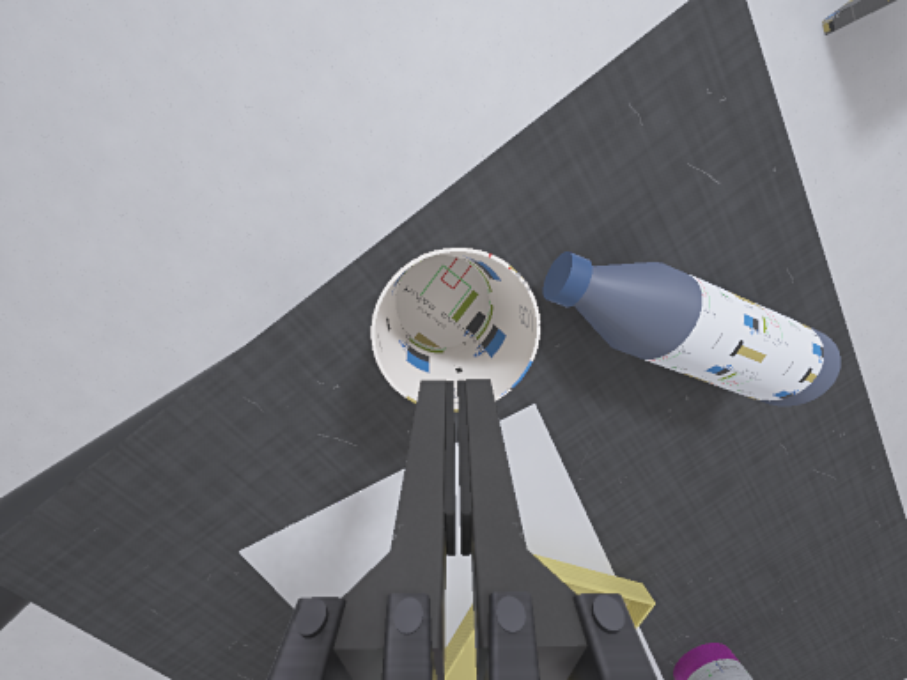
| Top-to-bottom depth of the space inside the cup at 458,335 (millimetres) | 78 mm |
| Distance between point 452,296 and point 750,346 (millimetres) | 177 mm |
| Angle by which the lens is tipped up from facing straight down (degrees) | 18° |
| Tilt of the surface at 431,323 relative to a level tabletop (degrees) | 0° |
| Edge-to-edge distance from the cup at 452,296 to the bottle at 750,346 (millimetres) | 27 mm |
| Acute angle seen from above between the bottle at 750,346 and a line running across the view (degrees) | 20° |
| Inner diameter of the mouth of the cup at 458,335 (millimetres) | 71 mm |
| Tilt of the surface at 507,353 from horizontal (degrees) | 87° |
